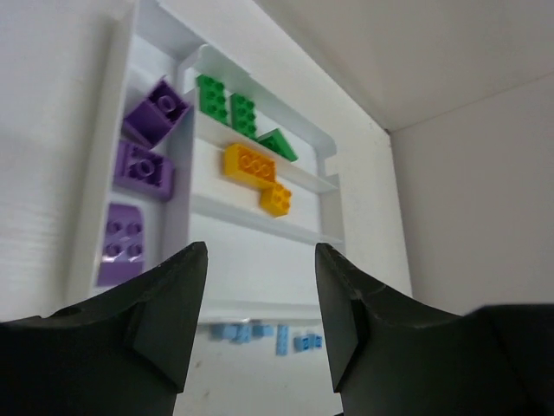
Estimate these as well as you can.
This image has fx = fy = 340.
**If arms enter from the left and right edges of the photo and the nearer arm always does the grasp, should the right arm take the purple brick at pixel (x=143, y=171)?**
No.

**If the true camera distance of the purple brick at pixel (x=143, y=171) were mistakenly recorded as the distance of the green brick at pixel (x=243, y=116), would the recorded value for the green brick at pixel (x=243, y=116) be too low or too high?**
Too low.

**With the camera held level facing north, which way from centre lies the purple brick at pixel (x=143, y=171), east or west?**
West.

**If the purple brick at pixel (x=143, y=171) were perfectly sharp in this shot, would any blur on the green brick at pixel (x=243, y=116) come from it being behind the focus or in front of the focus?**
Behind the focus.

